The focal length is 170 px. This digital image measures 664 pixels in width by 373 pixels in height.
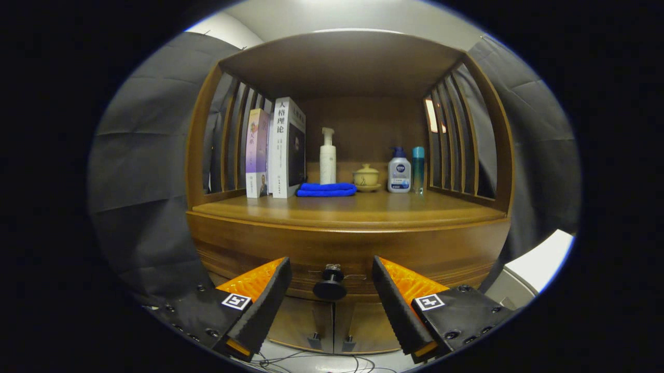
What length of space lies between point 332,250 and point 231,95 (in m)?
0.452

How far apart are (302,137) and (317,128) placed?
102 millimetres

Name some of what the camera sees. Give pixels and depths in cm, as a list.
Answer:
- blue-capped pump bottle (399, 172): 41.8 cm
- small lidded cup (366, 177): 43.1 cm
- countertop (353, 207): 27.3 cm
- white pump bottle (327, 158): 42.7 cm
- folded blue cloth (327, 187): 37.8 cm
- dark round knob (330, 285): 14.9 cm

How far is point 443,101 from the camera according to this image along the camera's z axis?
1.069ft

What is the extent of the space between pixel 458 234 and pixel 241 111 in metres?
0.536

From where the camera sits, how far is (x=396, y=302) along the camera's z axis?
0.251 feet

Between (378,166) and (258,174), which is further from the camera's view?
(378,166)

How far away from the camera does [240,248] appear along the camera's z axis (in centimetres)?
20.7

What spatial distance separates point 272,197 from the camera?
357mm

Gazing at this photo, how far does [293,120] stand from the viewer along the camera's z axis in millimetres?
368

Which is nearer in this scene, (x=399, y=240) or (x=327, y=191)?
(x=399, y=240)

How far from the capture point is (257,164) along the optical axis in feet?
1.131

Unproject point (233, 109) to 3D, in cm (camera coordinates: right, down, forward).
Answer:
(-25.5, -23.8, 31.3)

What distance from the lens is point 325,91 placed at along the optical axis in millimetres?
459

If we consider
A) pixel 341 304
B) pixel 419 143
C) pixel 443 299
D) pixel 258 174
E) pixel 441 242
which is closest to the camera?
pixel 443 299

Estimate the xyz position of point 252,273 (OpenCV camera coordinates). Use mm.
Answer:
(-66, 73, 108)

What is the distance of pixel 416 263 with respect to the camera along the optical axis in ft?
0.594

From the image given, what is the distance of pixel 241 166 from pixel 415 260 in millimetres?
430
